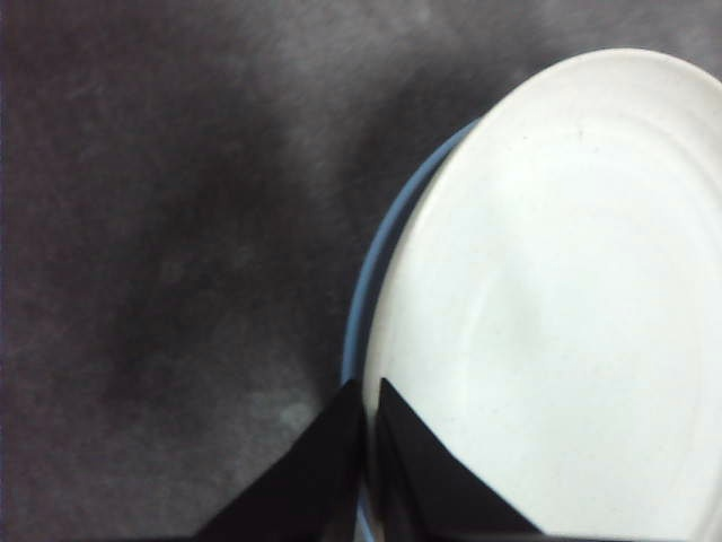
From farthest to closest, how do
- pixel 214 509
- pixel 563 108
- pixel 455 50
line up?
pixel 455 50 > pixel 563 108 > pixel 214 509

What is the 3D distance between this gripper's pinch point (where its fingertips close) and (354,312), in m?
0.046

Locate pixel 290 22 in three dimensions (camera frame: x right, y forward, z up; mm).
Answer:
(-27, 173, 84)

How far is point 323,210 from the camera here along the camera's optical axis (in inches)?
6.65

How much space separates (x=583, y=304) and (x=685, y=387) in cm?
6.3

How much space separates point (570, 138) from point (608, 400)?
0.311 feet

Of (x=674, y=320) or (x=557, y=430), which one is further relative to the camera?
(x=674, y=320)

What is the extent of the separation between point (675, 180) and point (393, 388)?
15.8 cm

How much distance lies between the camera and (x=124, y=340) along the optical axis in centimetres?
14.5

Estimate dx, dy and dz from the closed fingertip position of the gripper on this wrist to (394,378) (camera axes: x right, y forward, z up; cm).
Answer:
(0.6, 2.2, -0.1)

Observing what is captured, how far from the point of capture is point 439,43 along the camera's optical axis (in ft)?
0.628

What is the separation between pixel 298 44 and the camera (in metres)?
0.173

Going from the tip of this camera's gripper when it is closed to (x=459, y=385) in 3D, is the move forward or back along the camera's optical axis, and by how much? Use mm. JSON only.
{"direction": "forward", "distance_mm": 34}

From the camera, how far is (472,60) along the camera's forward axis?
0.195 m

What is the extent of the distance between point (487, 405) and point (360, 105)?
4.28 inches

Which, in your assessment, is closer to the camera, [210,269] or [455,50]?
[210,269]

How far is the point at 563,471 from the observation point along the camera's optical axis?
0.575 ft

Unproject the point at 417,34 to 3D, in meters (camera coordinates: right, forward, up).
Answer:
(0.018, 0.189, 0.087)

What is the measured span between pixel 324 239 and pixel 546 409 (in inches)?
3.66

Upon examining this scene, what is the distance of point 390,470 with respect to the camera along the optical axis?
0.092m

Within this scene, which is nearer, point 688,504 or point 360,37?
point 360,37

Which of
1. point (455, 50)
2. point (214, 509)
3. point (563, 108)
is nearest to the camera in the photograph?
point (214, 509)

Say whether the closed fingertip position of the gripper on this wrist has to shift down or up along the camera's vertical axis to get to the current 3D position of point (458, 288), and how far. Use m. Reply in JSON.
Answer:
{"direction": "up", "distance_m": 0.024}

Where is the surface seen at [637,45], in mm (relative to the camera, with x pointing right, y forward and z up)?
(118, 227, 100)

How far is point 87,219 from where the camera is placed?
5.74 inches

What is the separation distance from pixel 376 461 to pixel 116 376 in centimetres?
8.2

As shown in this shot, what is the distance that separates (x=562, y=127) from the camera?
0.565ft
